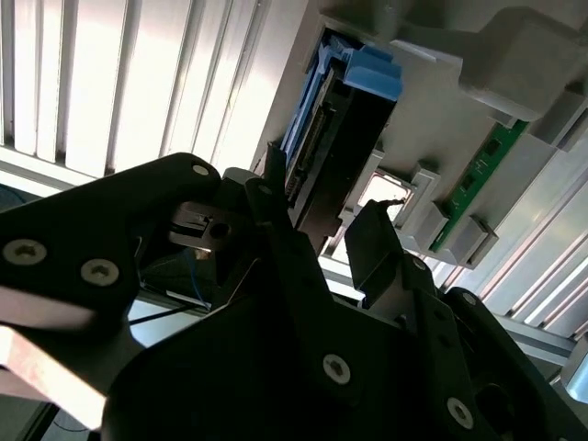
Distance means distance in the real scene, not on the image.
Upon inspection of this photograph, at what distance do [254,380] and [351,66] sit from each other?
3.25 inches

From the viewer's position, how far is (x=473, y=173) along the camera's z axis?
0.267m

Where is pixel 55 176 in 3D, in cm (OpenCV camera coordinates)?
(-19.9, -3.5, 30.2)

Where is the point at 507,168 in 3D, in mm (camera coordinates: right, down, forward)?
(165, -38, 277)

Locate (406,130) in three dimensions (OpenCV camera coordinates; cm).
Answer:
(8.3, -6.4, 26.5)

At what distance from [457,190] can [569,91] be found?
0.095m

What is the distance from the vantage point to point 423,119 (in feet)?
0.855

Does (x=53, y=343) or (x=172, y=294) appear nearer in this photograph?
(x=53, y=343)

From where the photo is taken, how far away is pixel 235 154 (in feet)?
0.939

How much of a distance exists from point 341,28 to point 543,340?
0.365m

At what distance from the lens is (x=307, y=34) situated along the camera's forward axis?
238mm

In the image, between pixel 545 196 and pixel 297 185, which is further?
pixel 545 196

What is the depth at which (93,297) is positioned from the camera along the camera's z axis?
61 mm

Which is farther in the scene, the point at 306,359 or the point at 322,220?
the point at 322,220

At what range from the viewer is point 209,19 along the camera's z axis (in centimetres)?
23.9

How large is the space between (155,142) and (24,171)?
121 millimetres

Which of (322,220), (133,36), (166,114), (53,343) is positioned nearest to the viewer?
(53,343)

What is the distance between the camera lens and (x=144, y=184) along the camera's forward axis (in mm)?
91

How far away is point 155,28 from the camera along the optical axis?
242 millimetres

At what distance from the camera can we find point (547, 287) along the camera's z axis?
34.0 centimetres

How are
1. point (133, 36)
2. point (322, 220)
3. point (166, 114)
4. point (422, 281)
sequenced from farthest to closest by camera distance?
1. point (166, 114)
2. point (133, 36)
3. point (322, 220)
4. point (422, 281)

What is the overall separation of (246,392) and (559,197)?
32.6cm

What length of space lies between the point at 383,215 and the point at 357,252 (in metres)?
0.018
